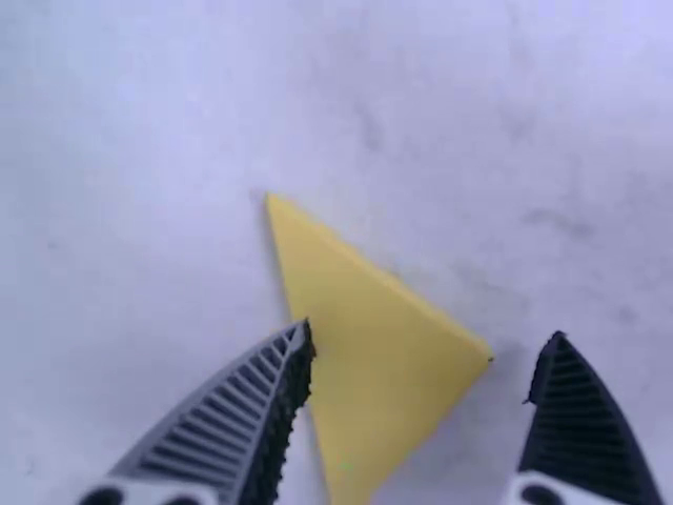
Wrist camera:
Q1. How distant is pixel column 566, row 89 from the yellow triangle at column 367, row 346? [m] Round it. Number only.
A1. 0.08

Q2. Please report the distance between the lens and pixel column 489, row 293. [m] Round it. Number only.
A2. 0.12

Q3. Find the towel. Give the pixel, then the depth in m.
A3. not found

